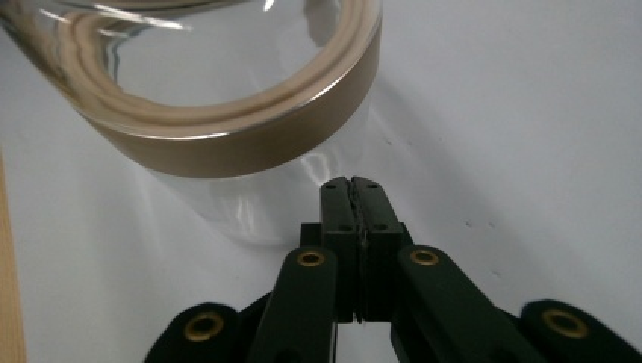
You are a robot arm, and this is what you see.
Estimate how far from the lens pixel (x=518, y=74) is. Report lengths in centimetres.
17.9 centimetres

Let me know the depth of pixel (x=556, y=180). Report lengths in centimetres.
15.3 centimetres

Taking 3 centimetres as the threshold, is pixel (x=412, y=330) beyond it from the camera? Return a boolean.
true

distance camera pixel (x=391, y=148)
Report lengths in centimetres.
16.3 centimetres

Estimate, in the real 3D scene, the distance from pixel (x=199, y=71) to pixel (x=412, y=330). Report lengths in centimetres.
17.9 centimetres

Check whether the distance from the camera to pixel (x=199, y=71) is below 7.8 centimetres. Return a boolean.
false

